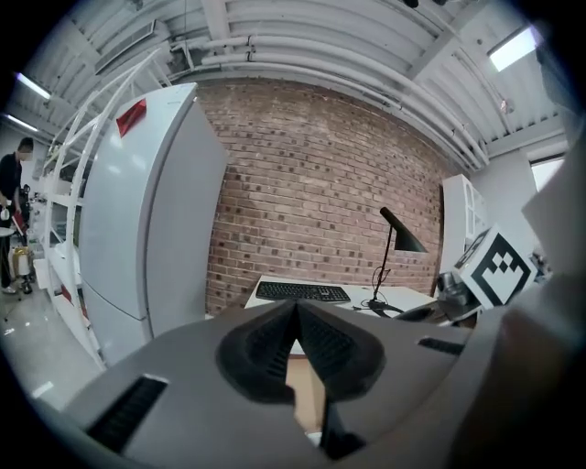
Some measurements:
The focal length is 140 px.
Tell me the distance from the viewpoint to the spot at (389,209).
101.7 cm.
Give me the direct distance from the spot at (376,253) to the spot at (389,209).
39.0 cm.
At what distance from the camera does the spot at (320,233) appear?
94.7 cm.
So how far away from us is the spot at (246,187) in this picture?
89.6 cm.
